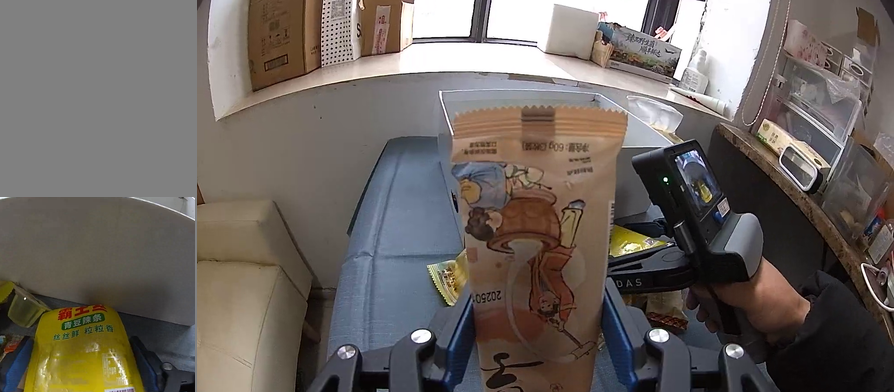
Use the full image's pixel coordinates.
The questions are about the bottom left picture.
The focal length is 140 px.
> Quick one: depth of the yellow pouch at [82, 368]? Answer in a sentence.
Seen from the camera, the yellow pouch at [82, 368] lies at a depth of 84 mm.
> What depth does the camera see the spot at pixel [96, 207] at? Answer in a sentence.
The estimated depth of the spot at pixel [96, 207] from the camera is 66 mm.
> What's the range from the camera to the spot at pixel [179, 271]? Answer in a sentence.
In this image, the depth of the spot at pixel [179, 271] is roughly 91 mm.
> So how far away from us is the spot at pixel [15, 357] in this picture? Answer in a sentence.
From the lens, the spot at pixel [15, 357] is about 73 mm away.
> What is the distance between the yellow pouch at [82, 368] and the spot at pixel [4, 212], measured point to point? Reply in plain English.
Straight-line distance, the yellow pouch at [82, 368] to the spot at pixel [4, 212]: 122 mm.
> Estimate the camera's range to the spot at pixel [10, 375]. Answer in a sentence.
Looking through the camera, the spot at pixel [10, 375] is about 61 mm away.
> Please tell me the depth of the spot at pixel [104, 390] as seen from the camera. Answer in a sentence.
In camera coordinates, the spot at pixel [104, 390] has a depth of 73 mm.
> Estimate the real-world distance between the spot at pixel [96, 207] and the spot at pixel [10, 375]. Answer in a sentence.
The spot at pixel [96, 207] and the spot at pixel [10, 375] are 110 mm apart.
